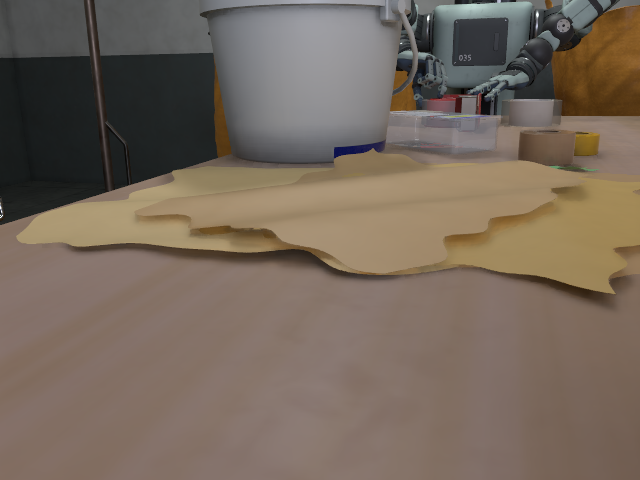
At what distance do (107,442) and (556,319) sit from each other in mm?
191

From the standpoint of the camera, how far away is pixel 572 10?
4.237ft

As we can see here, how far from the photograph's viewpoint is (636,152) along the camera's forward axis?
77.9cm

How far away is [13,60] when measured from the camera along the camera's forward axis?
15.811 feet

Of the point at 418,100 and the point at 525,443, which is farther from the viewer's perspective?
the point at 418,100

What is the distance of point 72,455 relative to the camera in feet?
0.574

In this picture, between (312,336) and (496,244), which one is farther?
(496,244)

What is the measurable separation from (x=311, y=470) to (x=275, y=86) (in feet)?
1.894

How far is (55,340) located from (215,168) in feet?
1.417

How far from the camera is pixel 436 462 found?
169 millimetres

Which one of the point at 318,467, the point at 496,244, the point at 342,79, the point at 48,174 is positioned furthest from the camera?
the point at 48,174

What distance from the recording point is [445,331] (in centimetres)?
25.4

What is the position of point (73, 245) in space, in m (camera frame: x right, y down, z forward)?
(-0.157, 0.004, 0.380)

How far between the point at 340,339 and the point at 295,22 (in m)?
0.497

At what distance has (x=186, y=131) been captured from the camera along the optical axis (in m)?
4.544

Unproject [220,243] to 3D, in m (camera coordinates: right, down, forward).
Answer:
(-0.062, 0.002, 0.375)

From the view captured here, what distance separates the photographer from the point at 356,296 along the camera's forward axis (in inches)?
11.62

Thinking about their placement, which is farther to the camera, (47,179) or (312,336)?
(47,179)

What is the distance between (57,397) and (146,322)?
0.065 m

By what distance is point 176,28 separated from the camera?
4361mm

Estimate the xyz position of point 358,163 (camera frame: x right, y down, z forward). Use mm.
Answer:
(42, -83, 649)

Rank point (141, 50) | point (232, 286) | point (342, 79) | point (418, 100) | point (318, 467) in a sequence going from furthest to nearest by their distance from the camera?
point (141, 50) → point (418, 100) → point (342, 79) → point (232, 286) → point (318, 467)

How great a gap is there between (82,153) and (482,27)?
4010 millimetres
